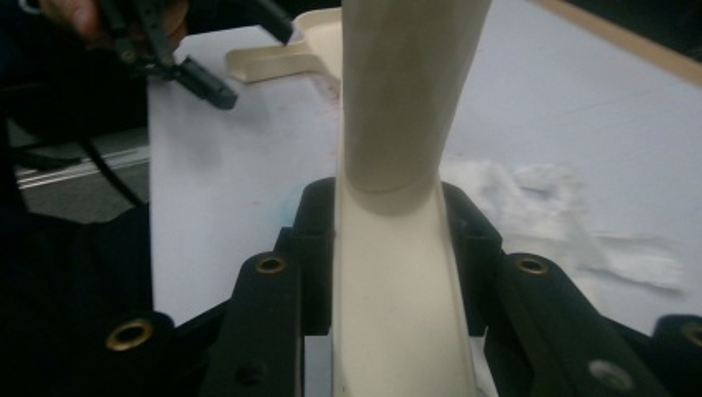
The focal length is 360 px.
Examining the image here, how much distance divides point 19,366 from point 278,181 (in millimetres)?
177

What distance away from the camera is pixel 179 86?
33.7cm

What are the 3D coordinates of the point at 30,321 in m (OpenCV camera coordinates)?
(-0.198, 0.077, 0.221)

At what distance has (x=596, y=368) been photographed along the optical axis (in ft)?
0.16

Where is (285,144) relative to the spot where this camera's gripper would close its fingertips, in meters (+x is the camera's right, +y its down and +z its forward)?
(-0.059, -0.048, 0.170)

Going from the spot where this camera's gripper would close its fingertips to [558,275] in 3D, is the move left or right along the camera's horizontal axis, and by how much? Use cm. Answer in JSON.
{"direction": "right", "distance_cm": 3.1}

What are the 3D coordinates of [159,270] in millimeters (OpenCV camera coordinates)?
(-110, 42, 207)

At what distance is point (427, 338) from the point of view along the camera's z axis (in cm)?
7.1

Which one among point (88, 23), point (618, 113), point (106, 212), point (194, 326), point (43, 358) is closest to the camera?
point (194, 326)

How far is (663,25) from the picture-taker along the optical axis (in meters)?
1.26

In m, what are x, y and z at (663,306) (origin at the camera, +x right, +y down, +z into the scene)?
(0.168, 0.058, 0.192)

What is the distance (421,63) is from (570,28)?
18.80 inches

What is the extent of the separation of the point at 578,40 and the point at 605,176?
236mm

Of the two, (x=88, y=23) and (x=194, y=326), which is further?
(x=88, y=23)

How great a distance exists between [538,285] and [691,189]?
11.02 inches

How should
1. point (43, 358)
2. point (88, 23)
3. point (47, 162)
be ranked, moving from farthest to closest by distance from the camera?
1. point (47, 162)
2. point (88, 23)
3. point (43, 358)

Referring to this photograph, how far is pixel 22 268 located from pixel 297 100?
0.793 feet

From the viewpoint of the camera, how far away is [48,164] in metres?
1.24

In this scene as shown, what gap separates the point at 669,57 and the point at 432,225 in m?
0.52

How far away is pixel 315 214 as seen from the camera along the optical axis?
8.8cm

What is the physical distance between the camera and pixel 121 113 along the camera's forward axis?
4.157 ft

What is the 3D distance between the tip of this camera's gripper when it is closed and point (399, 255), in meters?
0.03

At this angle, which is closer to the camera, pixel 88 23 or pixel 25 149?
pixel 88 23

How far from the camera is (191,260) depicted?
0.694ft

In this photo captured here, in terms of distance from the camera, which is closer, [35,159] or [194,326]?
[194,326]

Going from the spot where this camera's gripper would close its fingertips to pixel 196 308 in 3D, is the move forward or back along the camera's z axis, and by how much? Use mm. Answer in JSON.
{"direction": "forward", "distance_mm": 78}

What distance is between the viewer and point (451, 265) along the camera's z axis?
3.20 inches
